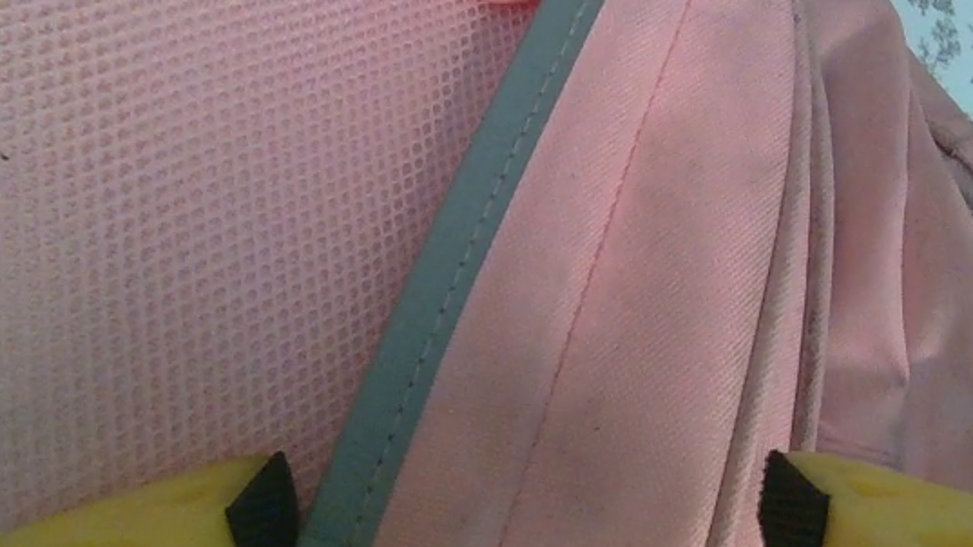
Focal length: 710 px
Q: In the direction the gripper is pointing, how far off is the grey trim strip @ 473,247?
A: Approximately 1.4 cm.
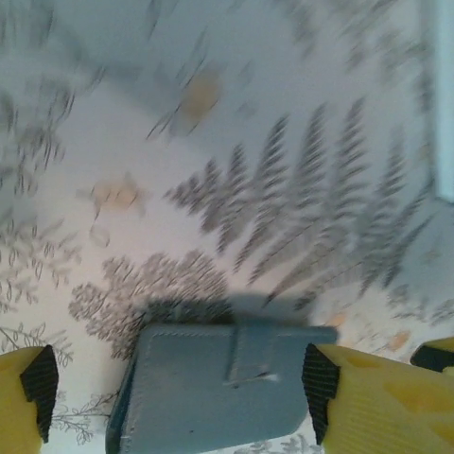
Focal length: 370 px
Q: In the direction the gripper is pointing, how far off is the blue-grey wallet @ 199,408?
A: Approximately 4.3 cm.
